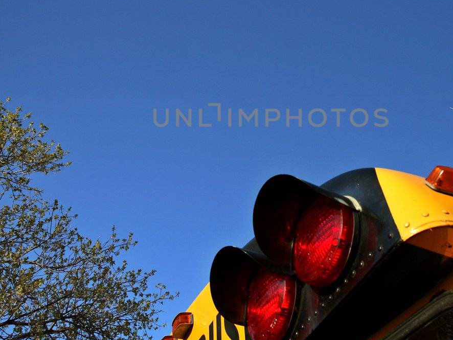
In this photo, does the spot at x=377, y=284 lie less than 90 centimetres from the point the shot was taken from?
no
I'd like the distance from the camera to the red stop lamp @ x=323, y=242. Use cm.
The red stop lamp @ x=323, y=242 sits about 152.6 centimetres away.
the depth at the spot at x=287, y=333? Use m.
The spot at x=287, y=333 sits about 1.624 metres away.
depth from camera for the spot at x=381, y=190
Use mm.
Depth: 1482 millimetres.
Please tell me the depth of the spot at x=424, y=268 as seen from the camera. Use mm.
About 1416 millimetres.
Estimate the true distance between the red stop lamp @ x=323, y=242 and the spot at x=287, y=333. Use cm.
I get 24.4 centimetres.
